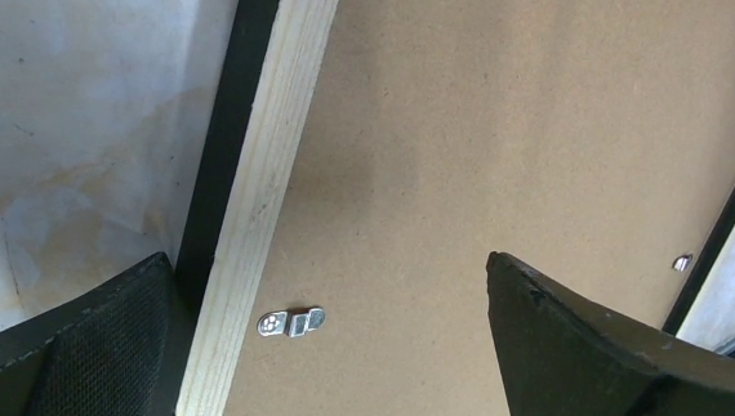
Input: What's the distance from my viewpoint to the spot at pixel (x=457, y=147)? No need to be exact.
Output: 0.19 metres
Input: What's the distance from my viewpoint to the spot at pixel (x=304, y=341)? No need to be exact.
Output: 0.19 metres
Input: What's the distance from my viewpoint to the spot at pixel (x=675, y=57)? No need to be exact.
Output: 0.25 metres
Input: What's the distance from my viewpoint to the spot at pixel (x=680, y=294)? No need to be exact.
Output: 0.37 metres
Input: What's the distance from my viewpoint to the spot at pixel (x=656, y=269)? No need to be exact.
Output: 0.33 metres
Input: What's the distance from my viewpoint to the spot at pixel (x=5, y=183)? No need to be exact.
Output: 0.12 metres
